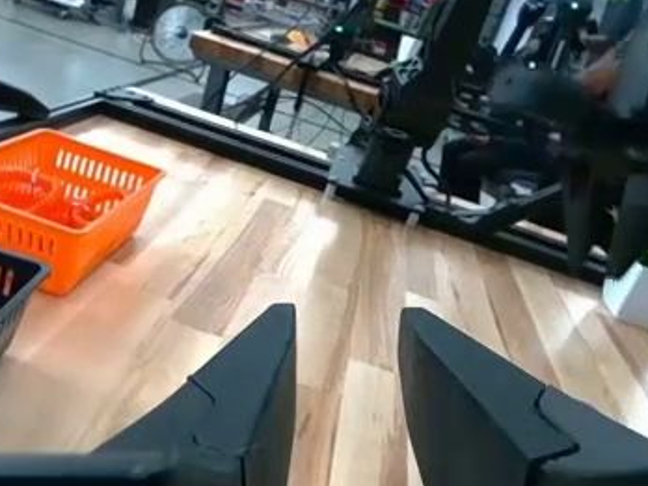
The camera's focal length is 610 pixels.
Do we move right or left to line up with the orange basket at column 41, row 200? Answer: left
If we only count the gripper's forward direction, how far is the orange basket at column 41, row 200 from the fingertips? I need it in inches. Round it. Answer: 14 inches
